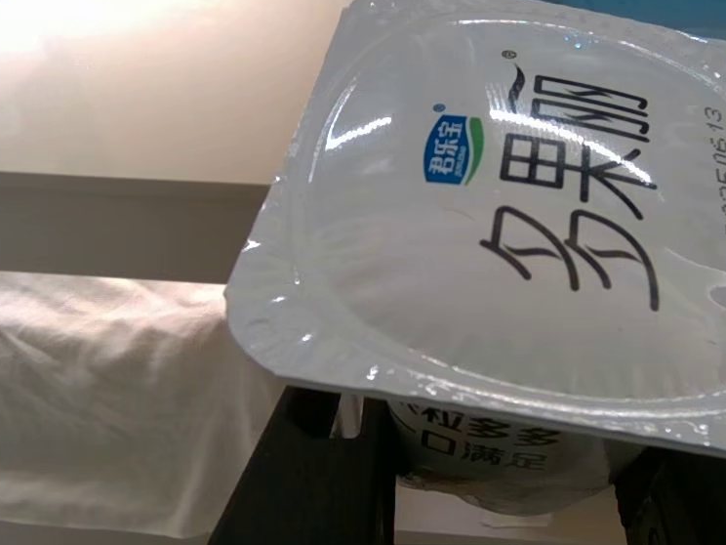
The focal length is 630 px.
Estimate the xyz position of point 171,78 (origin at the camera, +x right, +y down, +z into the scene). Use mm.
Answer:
(-165, -169, 582)

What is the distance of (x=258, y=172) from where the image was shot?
459 mm

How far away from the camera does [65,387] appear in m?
0.82

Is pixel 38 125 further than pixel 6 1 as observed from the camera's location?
No

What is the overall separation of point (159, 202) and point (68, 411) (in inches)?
18.41

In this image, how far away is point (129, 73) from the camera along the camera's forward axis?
596 mm

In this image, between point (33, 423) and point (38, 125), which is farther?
point (33, 423)

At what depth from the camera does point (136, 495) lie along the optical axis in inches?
32.43

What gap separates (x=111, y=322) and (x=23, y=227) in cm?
31.6

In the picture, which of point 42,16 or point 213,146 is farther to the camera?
point 42,16

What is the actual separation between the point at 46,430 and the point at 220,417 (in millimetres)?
237

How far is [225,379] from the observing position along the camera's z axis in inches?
30.01

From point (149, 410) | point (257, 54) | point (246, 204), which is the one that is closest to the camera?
point (246, 204)

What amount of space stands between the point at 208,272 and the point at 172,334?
0.29 meters

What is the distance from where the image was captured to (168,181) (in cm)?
45.9

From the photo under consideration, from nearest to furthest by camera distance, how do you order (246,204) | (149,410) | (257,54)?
(246,204) → (257,54) → (149,410)

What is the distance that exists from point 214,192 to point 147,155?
0.211 ft

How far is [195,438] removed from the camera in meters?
0.79

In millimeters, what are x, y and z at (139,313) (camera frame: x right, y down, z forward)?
(-266, 49, 808)

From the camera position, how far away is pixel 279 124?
20.08 inches

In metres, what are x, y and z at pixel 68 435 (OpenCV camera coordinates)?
(-0.361, 0.202, 0.838)

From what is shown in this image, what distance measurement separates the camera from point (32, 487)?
0.85m

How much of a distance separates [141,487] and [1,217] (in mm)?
441
